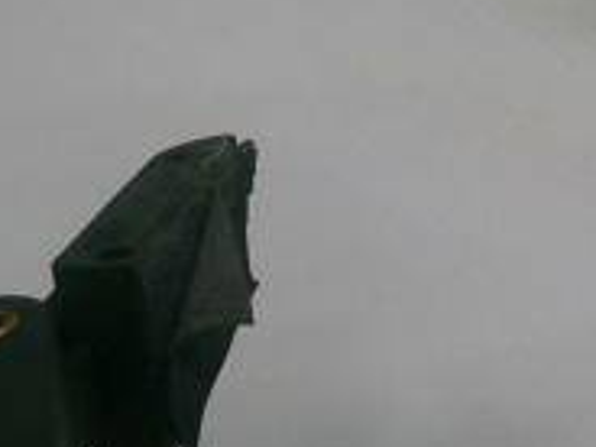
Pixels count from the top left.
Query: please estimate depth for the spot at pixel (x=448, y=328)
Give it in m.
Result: It's about 0.176 m away.
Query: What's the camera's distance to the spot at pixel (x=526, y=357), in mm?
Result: I'd say 169 mm.
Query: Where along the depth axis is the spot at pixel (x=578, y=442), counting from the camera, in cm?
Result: The camera is 15.3 cm from the spot at pixel (x=578, y=442).
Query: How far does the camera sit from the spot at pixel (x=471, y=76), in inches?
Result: Roughly 10.4 in.
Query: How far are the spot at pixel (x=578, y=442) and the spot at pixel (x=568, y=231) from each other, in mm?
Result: I get 72 mm.
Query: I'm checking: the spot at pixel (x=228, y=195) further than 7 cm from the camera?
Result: Yes
